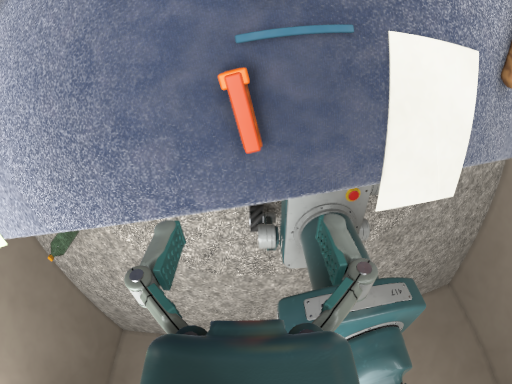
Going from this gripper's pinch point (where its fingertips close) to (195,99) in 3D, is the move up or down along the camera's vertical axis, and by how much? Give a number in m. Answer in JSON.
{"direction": "up", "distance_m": 0.122}

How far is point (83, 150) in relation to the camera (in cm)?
26.2

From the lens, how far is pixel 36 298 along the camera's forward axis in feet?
3.90

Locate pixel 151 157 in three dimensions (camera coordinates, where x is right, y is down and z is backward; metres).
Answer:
(-0.134, -0.044, -0.274)

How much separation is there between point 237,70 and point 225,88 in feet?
0.07

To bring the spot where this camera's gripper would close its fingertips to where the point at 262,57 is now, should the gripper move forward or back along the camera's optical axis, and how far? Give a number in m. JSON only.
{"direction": "forward", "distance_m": 0.098}

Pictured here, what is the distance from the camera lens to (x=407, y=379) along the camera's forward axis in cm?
127.6

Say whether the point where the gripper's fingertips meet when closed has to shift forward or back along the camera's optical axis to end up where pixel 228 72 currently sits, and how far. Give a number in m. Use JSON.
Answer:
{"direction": "forward", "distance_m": 0.088}

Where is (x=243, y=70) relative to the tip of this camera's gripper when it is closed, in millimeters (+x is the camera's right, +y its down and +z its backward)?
(-9, -138, -87)

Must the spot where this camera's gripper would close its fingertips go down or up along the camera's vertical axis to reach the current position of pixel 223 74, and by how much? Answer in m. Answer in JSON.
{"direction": "up", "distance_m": 0.135}

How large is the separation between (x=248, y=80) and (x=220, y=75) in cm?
2.8

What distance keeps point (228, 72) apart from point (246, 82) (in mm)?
21

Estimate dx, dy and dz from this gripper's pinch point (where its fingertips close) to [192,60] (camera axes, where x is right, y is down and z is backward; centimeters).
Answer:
(-6.5, -16.0, -9.6)

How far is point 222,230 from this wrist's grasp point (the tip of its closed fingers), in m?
1.21

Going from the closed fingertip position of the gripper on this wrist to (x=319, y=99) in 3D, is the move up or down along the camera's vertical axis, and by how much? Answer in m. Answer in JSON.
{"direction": "up", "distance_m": 0.124}

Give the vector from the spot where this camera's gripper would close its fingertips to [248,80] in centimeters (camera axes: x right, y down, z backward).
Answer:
(-0.4, -12.9, -9.3)

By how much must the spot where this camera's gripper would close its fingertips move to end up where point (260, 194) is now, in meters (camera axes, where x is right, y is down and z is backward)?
(0.009, -0.016, -0.190)

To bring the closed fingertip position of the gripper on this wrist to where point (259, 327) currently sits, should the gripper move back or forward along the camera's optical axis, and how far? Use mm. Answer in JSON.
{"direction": "back", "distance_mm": 61}

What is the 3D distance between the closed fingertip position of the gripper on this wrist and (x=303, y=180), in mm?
195

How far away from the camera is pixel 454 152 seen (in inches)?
10.72
